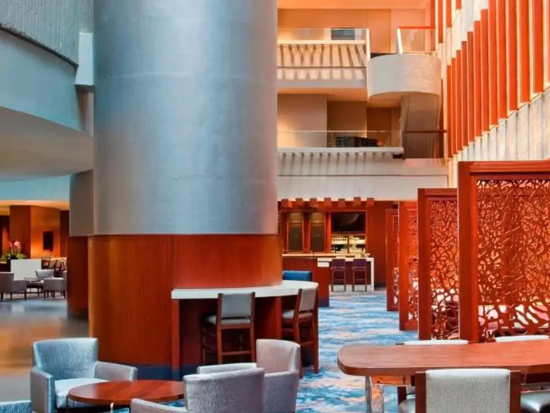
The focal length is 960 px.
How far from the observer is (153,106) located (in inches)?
392

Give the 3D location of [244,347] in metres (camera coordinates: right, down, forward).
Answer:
(-0.31, 1.49, 10.23)

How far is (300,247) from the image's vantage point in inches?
1062

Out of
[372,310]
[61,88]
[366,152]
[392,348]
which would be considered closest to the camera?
[392,348]

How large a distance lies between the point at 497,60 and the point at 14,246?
19799mm

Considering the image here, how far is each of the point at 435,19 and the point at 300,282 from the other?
13.2m

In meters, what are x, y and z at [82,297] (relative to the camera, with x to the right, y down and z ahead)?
(-3.42, 1.64, 17.90)

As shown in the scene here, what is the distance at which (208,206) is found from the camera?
1007 centimetres

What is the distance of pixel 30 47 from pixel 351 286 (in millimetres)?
17278

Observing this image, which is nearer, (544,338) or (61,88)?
(544,338)

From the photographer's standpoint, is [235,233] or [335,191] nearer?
[235,233]

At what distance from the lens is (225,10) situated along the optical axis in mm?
10079

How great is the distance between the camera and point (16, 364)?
471 inches

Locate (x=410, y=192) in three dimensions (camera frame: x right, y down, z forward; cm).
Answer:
(356, -38, 2494)

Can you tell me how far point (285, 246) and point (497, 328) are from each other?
1969cm

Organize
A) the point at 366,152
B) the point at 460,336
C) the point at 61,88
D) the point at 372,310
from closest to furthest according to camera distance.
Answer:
the point at 460,336
the point at 61,88
the point at 372,310
the point at 366,152

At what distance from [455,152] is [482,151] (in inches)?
136

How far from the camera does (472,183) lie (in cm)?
702

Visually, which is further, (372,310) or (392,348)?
(372,310)

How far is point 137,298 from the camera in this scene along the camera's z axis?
10089 mm

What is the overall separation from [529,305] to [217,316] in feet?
11.8

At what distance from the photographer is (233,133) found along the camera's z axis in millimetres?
10123

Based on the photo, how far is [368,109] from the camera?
103 feet
